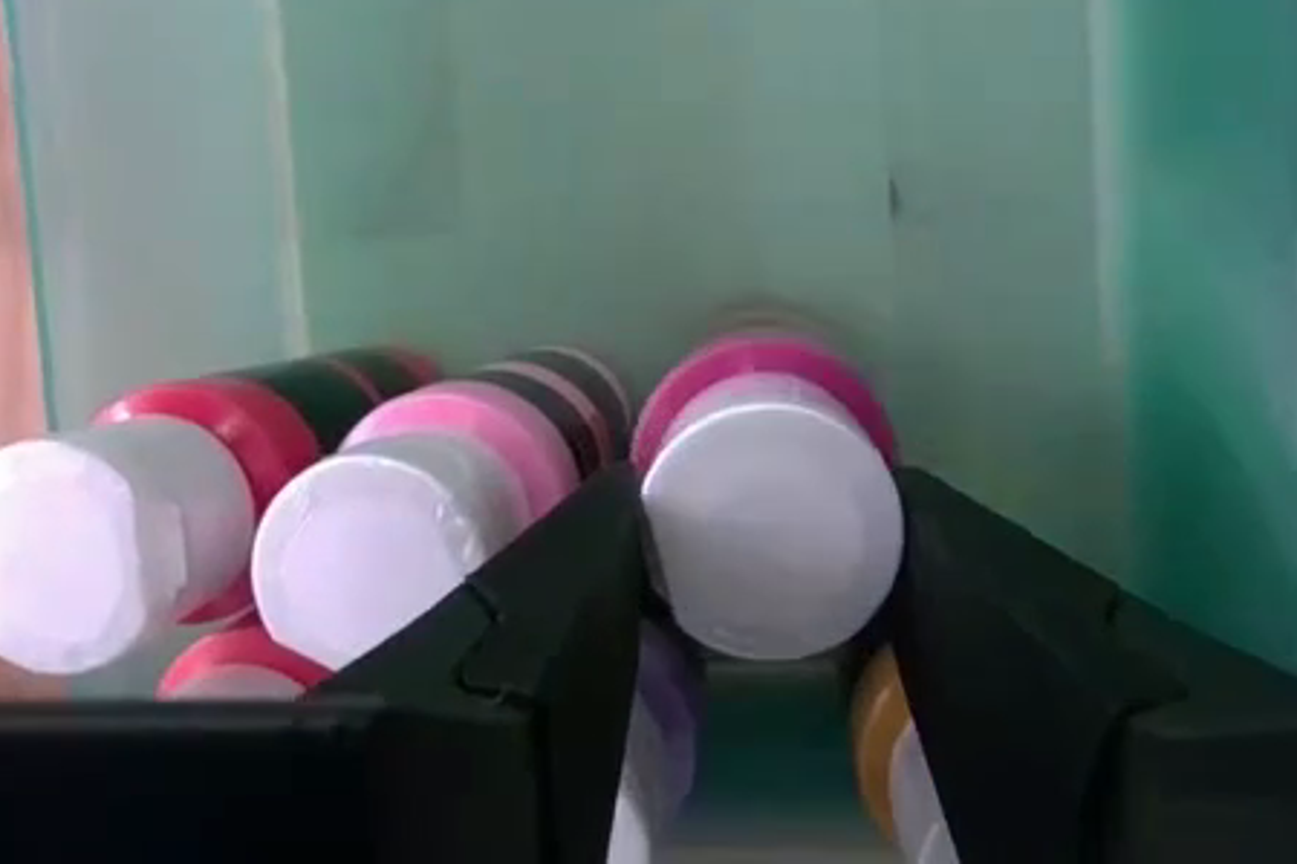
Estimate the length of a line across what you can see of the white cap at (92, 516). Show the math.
Real span ~ 2.7 cm
Edge pixels: (75, 431), (121, 654)
Apparent span = sqrt((121 - 75)**2 + (654 - 431)**2) = 228 px
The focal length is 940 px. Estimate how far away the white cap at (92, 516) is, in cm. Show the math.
Depth = focal length * real span / apparent span = 940 * 2.7 / 228 = 11.1 cm
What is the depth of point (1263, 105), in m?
0.145
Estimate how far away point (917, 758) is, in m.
0.105
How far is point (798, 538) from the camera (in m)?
0.095
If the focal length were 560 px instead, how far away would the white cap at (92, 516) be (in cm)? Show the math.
Depth = focal length * real span / apparent span = 560 * 2.7 / 228 = 6.6 cm
